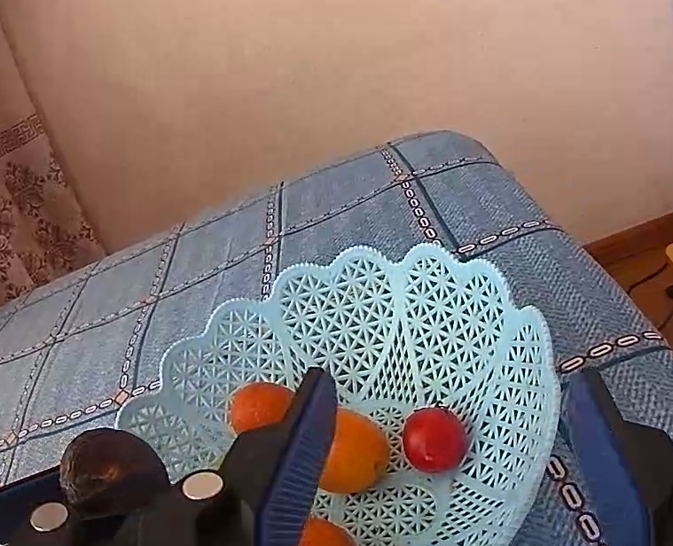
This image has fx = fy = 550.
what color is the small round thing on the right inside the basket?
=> It's red.
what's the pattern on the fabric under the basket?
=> plaid grid with chain-like lines
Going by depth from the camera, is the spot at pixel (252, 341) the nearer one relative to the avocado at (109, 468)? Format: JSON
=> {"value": false}
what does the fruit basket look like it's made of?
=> It looks like molded plastic.
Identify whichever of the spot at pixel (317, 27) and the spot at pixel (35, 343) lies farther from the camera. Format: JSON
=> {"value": "spot at pixel (317, 27)"}
